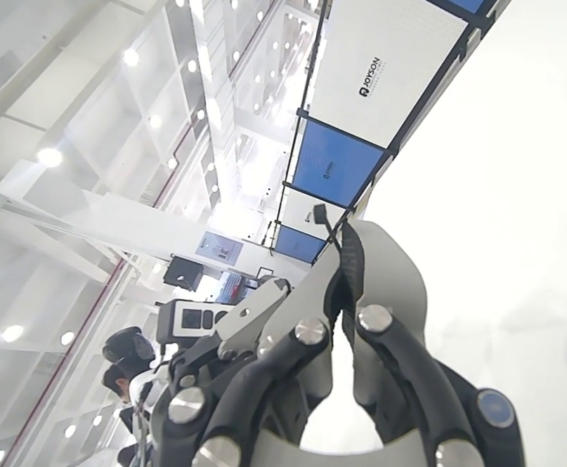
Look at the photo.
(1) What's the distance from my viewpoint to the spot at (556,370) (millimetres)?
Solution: 126mm
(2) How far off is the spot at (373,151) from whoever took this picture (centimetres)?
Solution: 317.7cm
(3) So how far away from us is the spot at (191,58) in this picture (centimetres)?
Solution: 647.0cm
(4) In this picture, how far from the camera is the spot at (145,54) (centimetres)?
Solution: 585.4cm
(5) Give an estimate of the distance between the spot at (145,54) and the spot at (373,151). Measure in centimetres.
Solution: 457.1cm
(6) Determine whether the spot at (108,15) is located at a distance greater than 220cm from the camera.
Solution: yes
